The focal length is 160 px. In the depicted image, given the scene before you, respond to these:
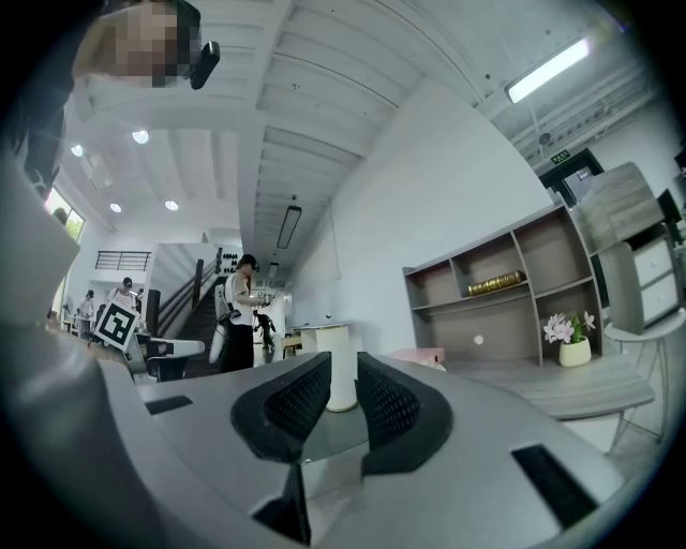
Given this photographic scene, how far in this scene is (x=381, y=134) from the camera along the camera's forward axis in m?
1.381

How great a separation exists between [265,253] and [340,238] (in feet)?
8.246

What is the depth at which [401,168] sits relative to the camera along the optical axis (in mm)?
1169

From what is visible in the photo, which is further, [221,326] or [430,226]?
[221,326]

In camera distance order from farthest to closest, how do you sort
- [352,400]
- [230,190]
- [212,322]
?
[212,322], [230,190], [352,400]

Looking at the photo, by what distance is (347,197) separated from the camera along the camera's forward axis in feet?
6.417

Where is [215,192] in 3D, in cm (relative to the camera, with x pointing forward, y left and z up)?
(248.6, 247.4, 161.8)

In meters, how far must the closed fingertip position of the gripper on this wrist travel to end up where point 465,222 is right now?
1.005

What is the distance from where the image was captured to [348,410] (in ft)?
3.580

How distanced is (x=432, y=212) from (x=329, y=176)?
1.636 metres

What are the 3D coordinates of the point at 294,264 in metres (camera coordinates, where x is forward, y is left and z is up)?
(4.541, 1.398, 0.316)

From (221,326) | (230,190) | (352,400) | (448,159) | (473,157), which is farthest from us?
(230,190)

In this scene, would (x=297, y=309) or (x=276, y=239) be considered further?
(x=297, y=309)

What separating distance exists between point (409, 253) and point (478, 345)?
2.377 feet

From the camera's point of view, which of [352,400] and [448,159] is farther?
[352,400]

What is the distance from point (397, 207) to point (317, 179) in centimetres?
138.0

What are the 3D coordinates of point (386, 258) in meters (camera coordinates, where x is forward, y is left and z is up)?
(1.323, -0.362, 0.137)

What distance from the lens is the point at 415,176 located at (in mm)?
1050

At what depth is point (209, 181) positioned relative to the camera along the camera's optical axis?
86.11 inches

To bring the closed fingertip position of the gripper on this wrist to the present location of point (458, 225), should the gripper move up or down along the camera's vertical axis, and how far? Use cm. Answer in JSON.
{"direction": "up", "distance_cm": 33.6}

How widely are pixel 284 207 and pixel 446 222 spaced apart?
2.367m

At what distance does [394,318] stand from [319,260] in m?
1.794

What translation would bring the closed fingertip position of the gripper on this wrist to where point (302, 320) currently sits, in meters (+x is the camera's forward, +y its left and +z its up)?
(3.362, 0.881, -0.938)

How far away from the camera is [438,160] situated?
2.836 ft

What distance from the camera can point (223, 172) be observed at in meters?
2.107

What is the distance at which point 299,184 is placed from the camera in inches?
81.58

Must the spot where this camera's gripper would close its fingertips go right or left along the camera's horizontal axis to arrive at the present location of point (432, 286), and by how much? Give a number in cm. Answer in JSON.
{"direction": "right", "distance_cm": 56.0}
